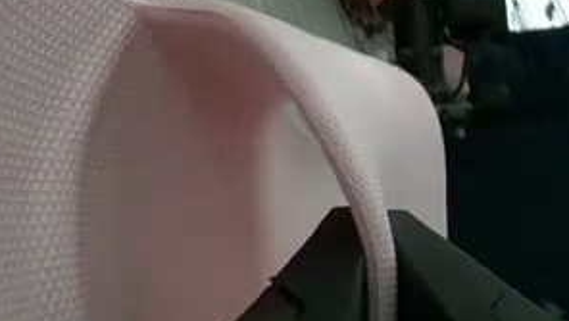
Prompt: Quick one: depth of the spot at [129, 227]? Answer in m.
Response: 0.136 m

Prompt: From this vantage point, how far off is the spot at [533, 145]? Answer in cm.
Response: 97.6 cm

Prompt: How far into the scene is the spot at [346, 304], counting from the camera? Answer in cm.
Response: 7.1 cm

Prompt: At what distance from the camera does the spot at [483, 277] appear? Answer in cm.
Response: 7.7 cm

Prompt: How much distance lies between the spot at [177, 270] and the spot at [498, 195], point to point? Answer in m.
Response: 0.885 m

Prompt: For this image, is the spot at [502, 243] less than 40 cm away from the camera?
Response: no

